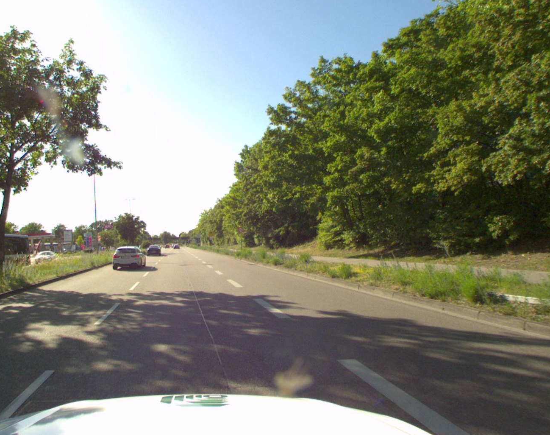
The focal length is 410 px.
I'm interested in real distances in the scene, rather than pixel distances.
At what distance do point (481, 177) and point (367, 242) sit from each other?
11299mm

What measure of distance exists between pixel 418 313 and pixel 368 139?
12.5 metres

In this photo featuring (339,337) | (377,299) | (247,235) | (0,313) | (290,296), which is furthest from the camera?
(247,235)

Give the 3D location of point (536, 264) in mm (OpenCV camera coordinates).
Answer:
(7145, 1381, 13465)

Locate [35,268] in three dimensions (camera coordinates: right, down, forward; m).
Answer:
(-11.96, 2.48, 18.50)

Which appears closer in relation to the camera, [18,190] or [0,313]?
[0,313]

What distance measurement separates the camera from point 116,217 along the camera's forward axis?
208 ft

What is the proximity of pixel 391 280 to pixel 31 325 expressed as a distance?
31.4 feet

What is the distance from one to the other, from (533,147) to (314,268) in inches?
359

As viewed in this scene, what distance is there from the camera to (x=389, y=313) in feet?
29.4

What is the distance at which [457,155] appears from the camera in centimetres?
1606

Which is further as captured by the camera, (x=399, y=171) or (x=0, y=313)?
(x=399, y=171)

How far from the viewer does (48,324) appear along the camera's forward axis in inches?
283

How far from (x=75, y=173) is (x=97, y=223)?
24.6 meters

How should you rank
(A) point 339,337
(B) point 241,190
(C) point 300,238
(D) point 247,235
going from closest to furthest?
(A) point 339,337
(C) point 300,238
(B) point 241,190
(D) point 247,235

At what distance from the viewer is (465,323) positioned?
26.4ft

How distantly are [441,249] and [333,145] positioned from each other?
6.71 metres

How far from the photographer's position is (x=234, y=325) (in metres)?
7.54

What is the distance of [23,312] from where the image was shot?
857cm

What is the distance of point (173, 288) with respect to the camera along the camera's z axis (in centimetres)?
1377

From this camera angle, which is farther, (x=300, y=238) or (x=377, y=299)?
(x=300, y=238)

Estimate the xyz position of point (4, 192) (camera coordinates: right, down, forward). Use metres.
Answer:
(-11.68, -1.11, 15.83)

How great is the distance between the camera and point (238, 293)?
1226 cm
